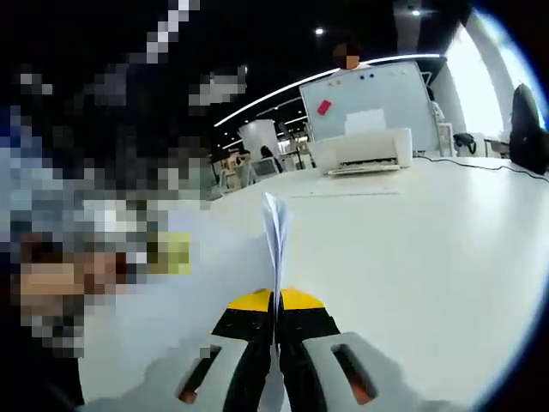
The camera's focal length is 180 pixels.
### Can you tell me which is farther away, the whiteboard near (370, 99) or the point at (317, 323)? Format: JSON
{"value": "whiteboard near (370, 99)"}

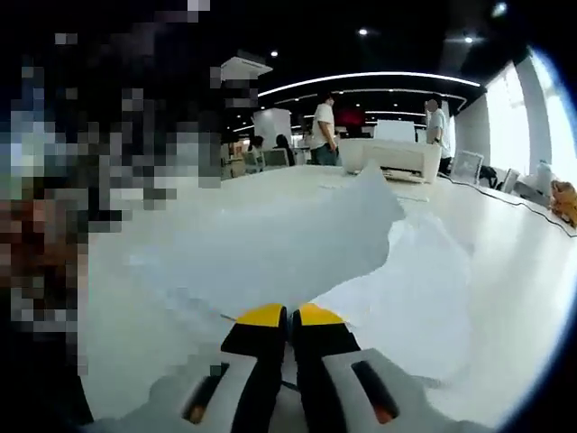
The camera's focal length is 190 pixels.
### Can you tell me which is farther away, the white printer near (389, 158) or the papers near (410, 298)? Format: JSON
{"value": "white printer"}

